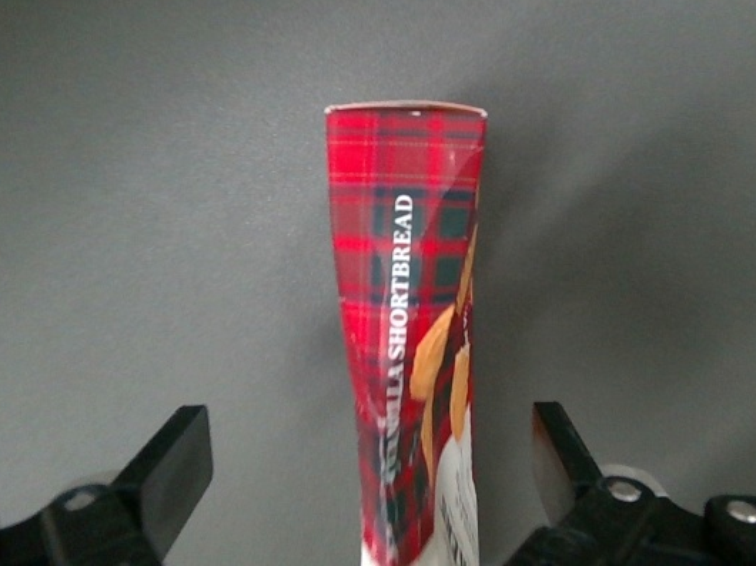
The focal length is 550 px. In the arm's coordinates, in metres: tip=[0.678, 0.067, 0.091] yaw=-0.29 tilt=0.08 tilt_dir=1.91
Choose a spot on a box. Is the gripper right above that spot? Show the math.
Box: pixel (404, 295)
Spot straight below the gripper: (367, 408)
Offset right in the picture ≈ 0.012 m
Offset up in the picture ≈ 0.039 m
Picture right, in the arm's axes = (cos(yaw), sin(yaw)) = (cos(-0.29), sin(-0.29)) = (0.958, -0.286)
Picture up, in the arm's axes = (-sin(yaw), cos(yaw)) = (0.286, 0.958)
Move = offset right · picture right + offset up · picture up = 0.012 · (0.958, -0.286) + 0.039 · (0.286, 0.958) = (0.023, 0.034) m
Goal = tip + move = (0.678, 0.067) + (0.023, 0.034) = (0.701, 0.101) m
Distance to move = √(0.023² + 0.034²) = 0.041 m
Lined up (within 0.02 m)? 0.041 ≥ 0.02, so no
